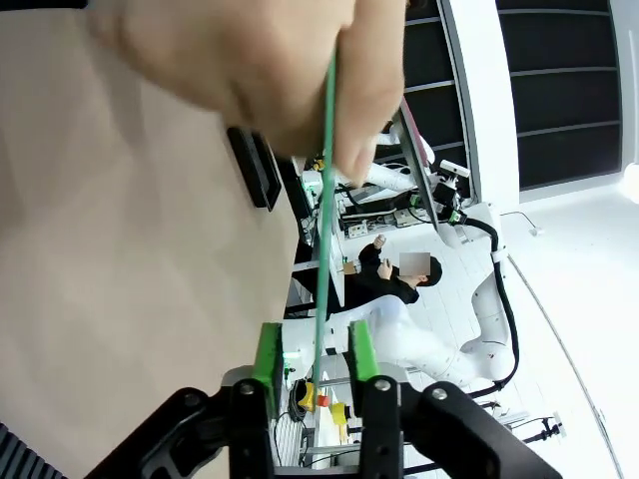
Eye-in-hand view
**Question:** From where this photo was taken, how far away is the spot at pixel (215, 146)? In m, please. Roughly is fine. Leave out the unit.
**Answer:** 0.55

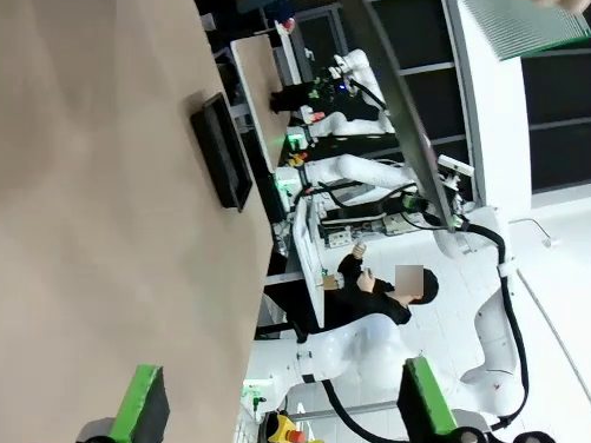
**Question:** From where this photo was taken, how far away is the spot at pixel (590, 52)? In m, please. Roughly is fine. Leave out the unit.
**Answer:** 3.78

